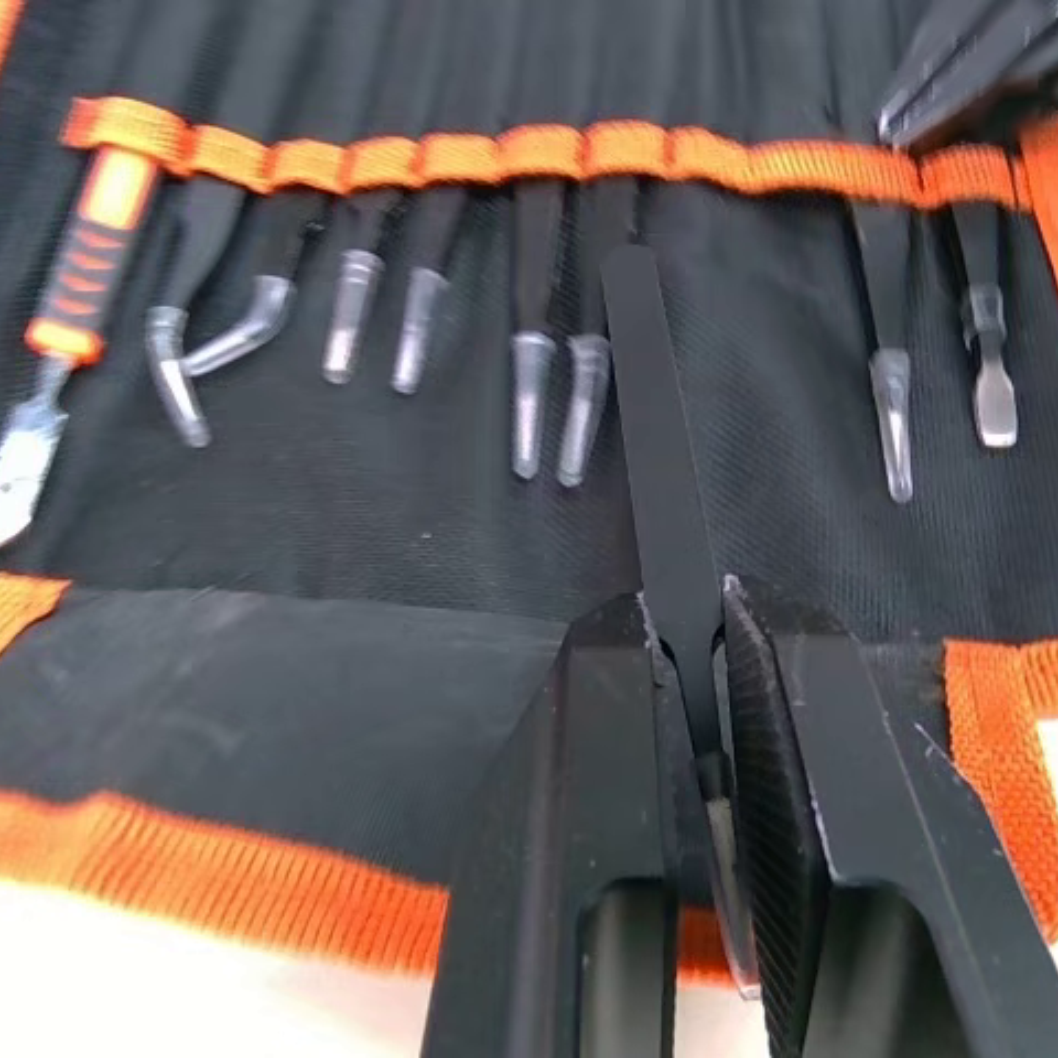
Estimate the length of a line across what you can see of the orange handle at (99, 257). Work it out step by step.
True size ≈ 1.2 cm
Endpoints: (63, 245), (126, 266)
Size in pixels = √((126 − 63)² + (266 − 245)²) = 66 px
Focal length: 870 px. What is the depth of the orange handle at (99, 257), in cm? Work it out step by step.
Depth = focal length × true size ÷ size in pixels = 870 × 1.2 ÷ 66 = 15.8 cm
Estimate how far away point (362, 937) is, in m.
0.106
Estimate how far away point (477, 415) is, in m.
0.148
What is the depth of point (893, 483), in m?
0.140
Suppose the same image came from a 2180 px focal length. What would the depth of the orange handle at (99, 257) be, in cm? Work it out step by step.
Depth = focal length × true size ÷ size in pixels = 2180 × 1.2 ÷ 66 = 39.6 cm
